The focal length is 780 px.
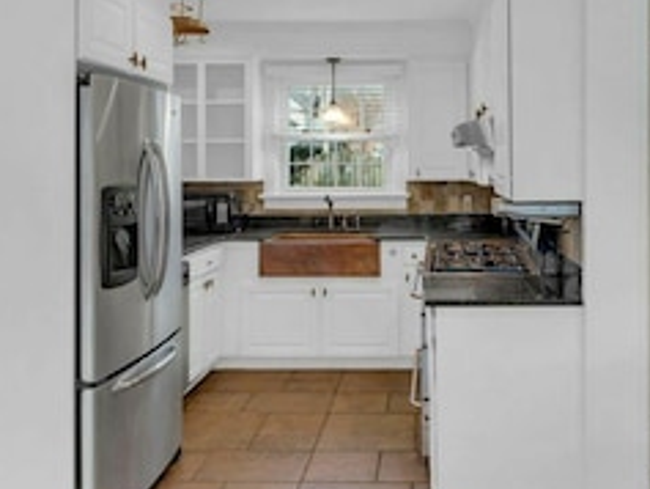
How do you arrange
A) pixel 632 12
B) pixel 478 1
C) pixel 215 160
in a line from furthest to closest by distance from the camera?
pixel 215 160 > pixel 478 1 > pixel 632 12

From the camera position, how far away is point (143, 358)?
315 centimetres

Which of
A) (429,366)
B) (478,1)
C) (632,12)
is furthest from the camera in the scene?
(478,1)

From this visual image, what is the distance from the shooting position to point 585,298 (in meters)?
2.62

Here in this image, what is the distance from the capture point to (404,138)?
5382mm

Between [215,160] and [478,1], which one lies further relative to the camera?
[215,160]

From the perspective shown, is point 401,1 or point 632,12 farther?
point 401,1

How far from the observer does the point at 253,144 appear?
17.9 feet

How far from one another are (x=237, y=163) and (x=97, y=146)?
2.78 meters

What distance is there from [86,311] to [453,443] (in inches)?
52.8

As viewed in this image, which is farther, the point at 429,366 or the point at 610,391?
the point at 429,366

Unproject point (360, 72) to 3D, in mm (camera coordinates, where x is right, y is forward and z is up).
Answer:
(268, 5403, 1215)

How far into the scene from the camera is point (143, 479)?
324 cm

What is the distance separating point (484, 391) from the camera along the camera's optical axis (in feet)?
8.88

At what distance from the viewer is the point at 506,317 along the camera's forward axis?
2677 millimetres

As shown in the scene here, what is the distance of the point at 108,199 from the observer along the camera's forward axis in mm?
2833

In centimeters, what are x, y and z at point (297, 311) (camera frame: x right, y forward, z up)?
(-15, 508, -42)

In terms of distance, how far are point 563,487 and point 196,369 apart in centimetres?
259

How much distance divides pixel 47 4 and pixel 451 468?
2.09 meters

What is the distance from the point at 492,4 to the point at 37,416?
2401mm

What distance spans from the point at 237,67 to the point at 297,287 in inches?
63.4

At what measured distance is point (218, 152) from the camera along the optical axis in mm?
5533

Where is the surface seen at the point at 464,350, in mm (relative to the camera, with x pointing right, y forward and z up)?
(496, 2698, -362)
